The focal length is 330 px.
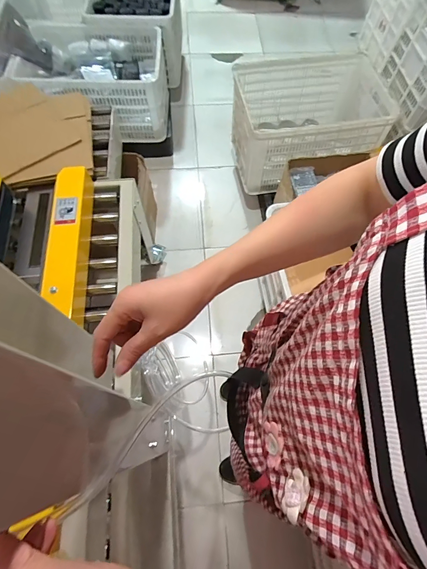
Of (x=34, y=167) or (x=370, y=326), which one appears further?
(x=34, y=167)

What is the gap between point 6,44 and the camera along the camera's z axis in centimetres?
137.3

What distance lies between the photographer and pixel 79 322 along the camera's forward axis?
2.687 feet

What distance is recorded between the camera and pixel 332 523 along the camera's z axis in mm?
232

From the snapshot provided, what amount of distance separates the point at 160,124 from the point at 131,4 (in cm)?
62.9

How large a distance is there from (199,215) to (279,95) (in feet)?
2.29

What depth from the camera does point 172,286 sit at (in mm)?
312

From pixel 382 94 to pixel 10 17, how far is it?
159.1 cm

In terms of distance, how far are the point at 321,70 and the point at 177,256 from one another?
1.08 meters

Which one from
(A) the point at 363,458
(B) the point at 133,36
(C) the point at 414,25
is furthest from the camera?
(B) the point at 133,36

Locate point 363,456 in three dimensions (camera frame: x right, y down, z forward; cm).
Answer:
(8.1, 9.3, 17.6)

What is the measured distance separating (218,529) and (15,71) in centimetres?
195.3

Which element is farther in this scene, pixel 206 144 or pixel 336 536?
pixel 206 144

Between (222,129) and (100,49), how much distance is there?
685 mm

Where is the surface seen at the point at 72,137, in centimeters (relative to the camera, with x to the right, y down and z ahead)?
(-44.4, -46.5, 103.4)

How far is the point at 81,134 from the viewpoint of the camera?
1034mm

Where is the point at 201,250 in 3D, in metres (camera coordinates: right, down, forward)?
(-0.056, -0.158, 1.507)

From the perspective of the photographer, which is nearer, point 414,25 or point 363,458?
point 363,458

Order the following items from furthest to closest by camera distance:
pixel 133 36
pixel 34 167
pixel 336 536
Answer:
pixel 133 36 → pixel 34 167 → pixel 336 536

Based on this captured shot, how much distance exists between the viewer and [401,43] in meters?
1.26

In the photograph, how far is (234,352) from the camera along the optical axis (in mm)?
1339

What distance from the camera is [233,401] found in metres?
0.52

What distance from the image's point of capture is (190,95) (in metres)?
1.97
